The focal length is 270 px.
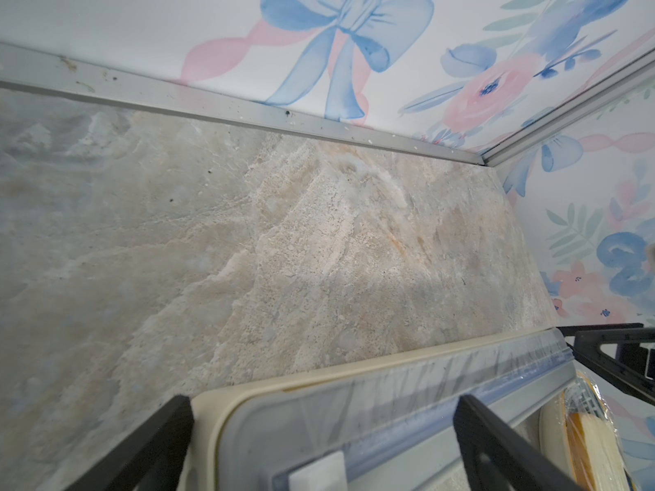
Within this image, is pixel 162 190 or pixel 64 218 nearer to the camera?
pixel 64 218

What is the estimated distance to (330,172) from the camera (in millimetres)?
237

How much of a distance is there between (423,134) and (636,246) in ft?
1.375

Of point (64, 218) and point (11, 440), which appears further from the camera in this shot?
point (64, 218)

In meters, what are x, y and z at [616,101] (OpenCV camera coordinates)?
(0.492, -0.230, 0.475)

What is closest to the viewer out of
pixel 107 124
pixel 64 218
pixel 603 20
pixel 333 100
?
pixel 64 218

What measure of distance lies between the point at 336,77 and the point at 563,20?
0.848 ft

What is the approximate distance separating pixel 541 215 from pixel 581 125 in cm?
16.0

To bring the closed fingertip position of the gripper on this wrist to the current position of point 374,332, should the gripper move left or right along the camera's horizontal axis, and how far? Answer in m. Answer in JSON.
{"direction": "right", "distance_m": 0.036}

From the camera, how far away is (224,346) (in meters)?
0.139

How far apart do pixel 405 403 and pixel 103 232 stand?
0.148 metres

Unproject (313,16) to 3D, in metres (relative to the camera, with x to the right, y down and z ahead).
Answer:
(-0.010, -0.146, 0.190)

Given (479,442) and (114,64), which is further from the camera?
(114,64)

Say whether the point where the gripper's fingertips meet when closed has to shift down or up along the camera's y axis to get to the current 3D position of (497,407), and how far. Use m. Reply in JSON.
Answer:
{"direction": "down", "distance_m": 0.029}

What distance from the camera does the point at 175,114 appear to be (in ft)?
0.557

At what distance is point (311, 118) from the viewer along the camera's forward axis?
26.6 cm

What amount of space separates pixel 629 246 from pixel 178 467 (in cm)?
69.6

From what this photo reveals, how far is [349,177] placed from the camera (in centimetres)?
25.3

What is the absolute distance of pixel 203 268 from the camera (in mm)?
146

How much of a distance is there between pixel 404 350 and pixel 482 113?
1.249 feet

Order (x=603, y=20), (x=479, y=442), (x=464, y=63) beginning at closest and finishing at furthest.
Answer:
(x=479, y=442)
(x=464, y=63)
(x=603, y=20)

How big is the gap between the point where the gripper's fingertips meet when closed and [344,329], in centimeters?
9.7

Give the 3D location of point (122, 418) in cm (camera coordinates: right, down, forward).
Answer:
(-8.1, 6.4, 10.7)

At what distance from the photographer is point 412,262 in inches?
10.66

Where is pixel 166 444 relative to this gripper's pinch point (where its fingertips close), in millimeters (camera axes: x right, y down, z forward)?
(-45, 1, -18)

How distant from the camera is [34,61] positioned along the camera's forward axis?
5.32 inches

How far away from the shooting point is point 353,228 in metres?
0.233
